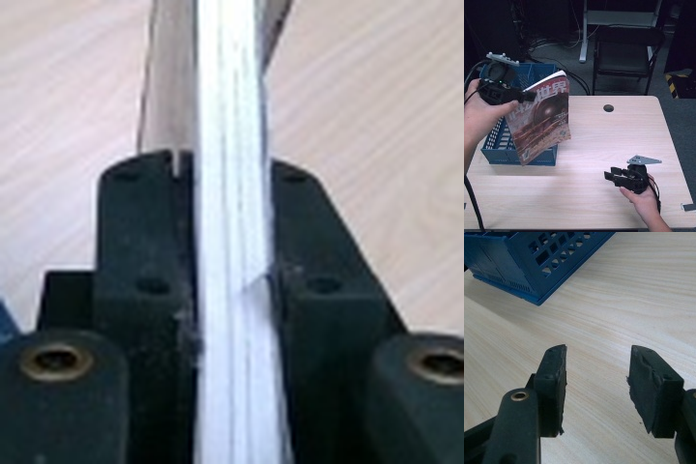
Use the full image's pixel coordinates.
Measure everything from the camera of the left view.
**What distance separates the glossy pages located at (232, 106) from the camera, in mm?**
93 mm

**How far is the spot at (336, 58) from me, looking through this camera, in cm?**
58.1 cm

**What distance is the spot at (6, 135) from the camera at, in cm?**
52.0 cm

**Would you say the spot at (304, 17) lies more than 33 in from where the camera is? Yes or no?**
No

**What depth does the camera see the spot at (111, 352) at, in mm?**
75 mm

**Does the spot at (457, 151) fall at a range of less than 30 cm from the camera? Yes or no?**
No

